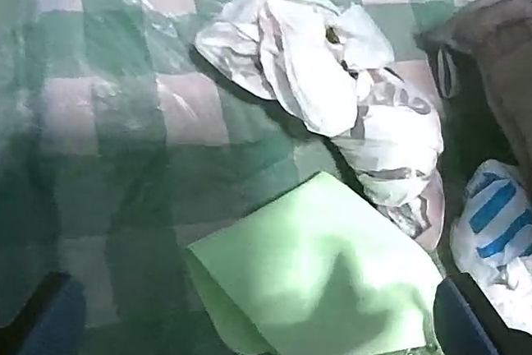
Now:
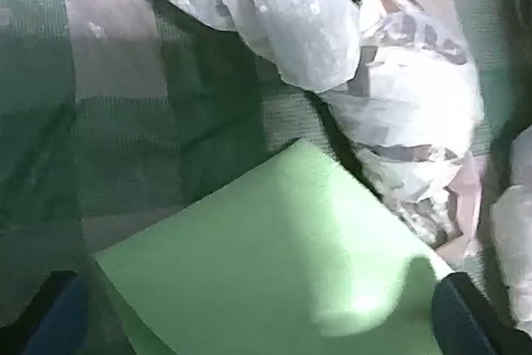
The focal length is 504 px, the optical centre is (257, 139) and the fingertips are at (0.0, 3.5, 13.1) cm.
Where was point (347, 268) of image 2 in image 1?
[356, 258]
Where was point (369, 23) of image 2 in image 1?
[362, 90]
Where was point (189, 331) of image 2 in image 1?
[251, 295]
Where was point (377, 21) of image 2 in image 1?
[368, 89]
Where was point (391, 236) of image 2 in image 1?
[386, 234]
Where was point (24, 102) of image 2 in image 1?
[131, 146]
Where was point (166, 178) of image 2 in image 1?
[230, 197]
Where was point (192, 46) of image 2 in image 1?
[244, 109]
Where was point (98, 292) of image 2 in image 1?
[185, 276]
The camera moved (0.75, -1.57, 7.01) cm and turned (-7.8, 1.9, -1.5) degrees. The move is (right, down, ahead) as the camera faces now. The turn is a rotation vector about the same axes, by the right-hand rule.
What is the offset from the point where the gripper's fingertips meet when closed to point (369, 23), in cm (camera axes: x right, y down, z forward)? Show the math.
In image 1: (362, 90)
Lens distortion: small
Without the rotation = (362, 90) rotated by (7.8, -1.9, 1.5) degrees = (349, 23)
Parallax in x = 349 - 369 = -20 px
Pixels from centre = 349 - 257 = 92 px
Depth = (focal length · move right - pixels from centre · move ahead) / parallax = (504 · 0.75 - 92 · 7.01) / (-20) = (378 - 644.92) / (-20) = -266.92 / (-20) = 13.3 cm
Right of the camera = (x - centre x) · depth / focal length = (369 - 257) · 13.3 / 504 = 3.0 cm
Down from the camera = (y - centre y) · depth / focal length = (23 - 139) · 13.3 / 504 = -3.1 cm
From the fingertips = (right, down, depth) - fingertips = (3.0, -3.1, 13.3) - (0.0, 3.5, 13.1) = (3.0, -6.6, 0.2) cm
Between the fingers? no
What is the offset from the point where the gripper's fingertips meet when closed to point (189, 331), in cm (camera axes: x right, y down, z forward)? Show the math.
In image 1: (251, 295)
Lens distortion: large, but it has little effect on this depth
Without the rotation = (251, 295) rotated by (7.8, -1.9, 1.5) degrees = (232, 222)
Parallax in y = 222 - 331 = -109 px
Pixels from centre = 222 - 139 = 83 px
Depth = (focal length · move down - pixels from centre · move ahead) / parallax = (504 · (-1.57) - 83 · 7.01) / (-109) = (-791.28 - 581.83) / (-109) = -1373.11 / (-109) = 12.6 cm
Right of the camera ≈ -1.8 cm
Down from the camera ≈ 5.1 cm
From the fingertips = (right, down, depth) - fingertips = (-1.8, 5.1, 12.6) - (0.0, 3.5, 13.1) = (-1.8, 1.6, -0.5) cm
Between the fingers? maybe
